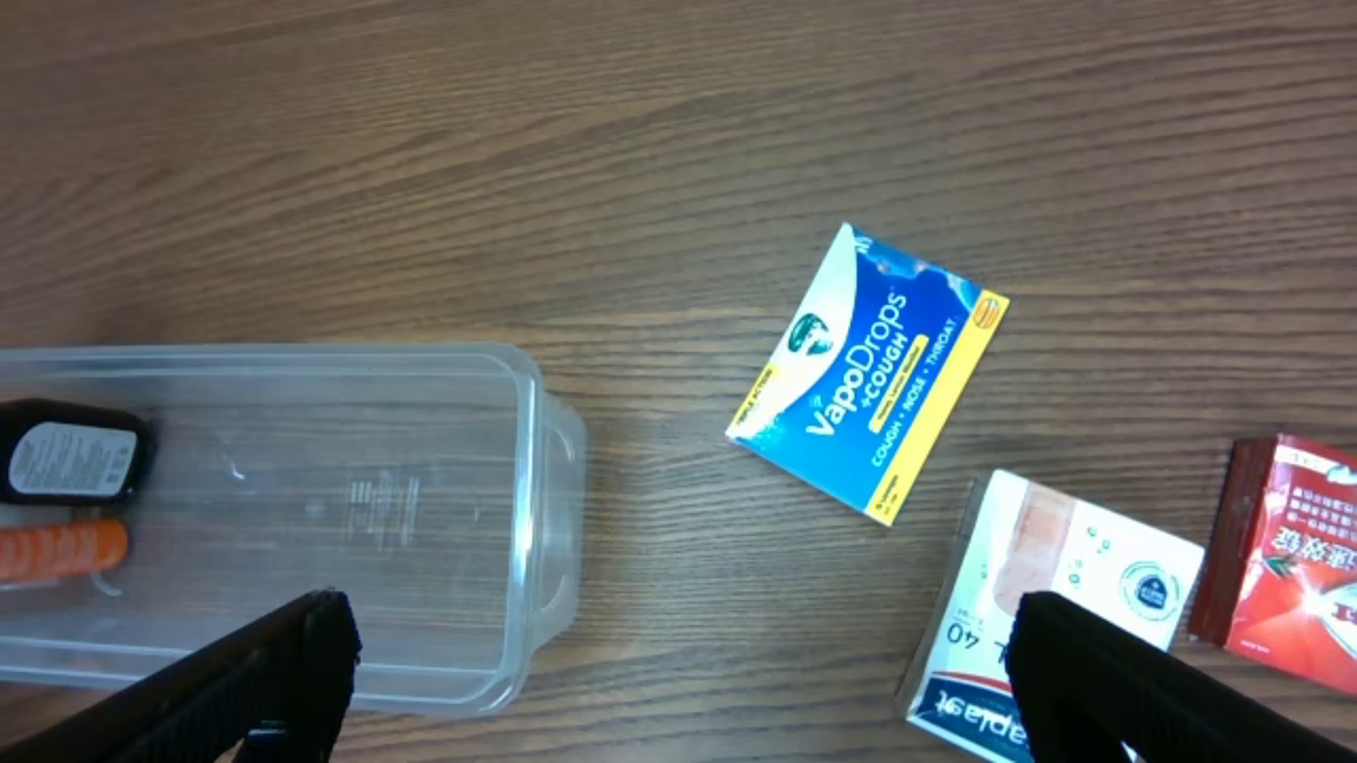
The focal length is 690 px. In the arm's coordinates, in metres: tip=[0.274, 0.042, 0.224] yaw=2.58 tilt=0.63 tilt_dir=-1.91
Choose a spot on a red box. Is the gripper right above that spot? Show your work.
Red box: at (1294, 560)
Where the gripper would land: (753, 542)
Offset right in the picture ≈ 0.207 m
Offset up in the picture ≈ -0.002 m
Picture right, in the arm's axes = (cos(yaw), sin(yaw)) = (cos(2.58), sin(2.58)) = (-0.846, 0.533)
Picture up, in the arm's axes = (-sin(yaw), cos(yaw)) = (-0.533, -0.846)
Move = offset right · picture right + offset up · picture up = 0.207 · (-0.846, 0.533) + (-0.002) · (-0.533, -0.846) = (-0.174, 0.112) m
New position = tip + move = (0.274, 0.042) + (-0.174, 0.112) = (0.100, 0.154) m
Distance to move = √((-0.174)² + 0.112²) = 0.207 m
Lined up (within 0.02 m)? 0.207 ≥ 0.02, so no
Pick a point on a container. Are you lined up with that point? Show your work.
Container: at (393, 509)
Where the gripper would land: (753, 542)
Offset right in the picture ≈ -0.186 m
Offset up in the picture ≈ 0.013 m
Picture right, in the arm's axes = (cos(yaw), sin(yaw)) = (cos(2.58), sin(2.58)) = (-0.846, 0.533)
Picture up, in the arm's axes = (-sin(yaw), cos(yaw)) = (-0.533, -0.846)
Move = offset right · picture right + offset up · picture up = -0.186 · (-0.846, 0.533) + 0.013 · (-0.533, -0.846) = (0.150, -0.110) m
New position = tip + move = (0.274, 0.042) + (0.150, -0.110) = (0.424, -0.068) m
Distance to move = √(0.150² + (-0.110)²) = 0.186 m
Lined up (within 0.02 m)? 0.186 ≥ 0.02, so no
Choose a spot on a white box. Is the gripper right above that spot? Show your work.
White box: at (1086, 556)
Where the gripper would land: (753, 542)
Offset right in the picture ≈ 0.130 m
Offset up in the picture ≈ -0.001 m
Picture right, in the arm's axes = (cos(yaw), sin(yaw)) = (cos(2.58), sin(2.58)) = (-0.846, 0.533)
Picture up, in the arm's axes = (-sin(yaw), cos(yaw)) = (-0.533, -0.846)
Move = offset right · picture right + offset up · picture up = 0.130 · (-0.846, 0.533) + (-0.001) · (-0.533, -0.846) = (-0.109, 0.070) m
New position = tip + move = (0.274, 0.042) + (-0.109, 0.070) = (0.165, 0.112) m
Distance to move = √((-0.109)² + 0.070²) = 0.130 m
Lined up (within 0.02 m)? 0.130 ≥ 0.02, so no
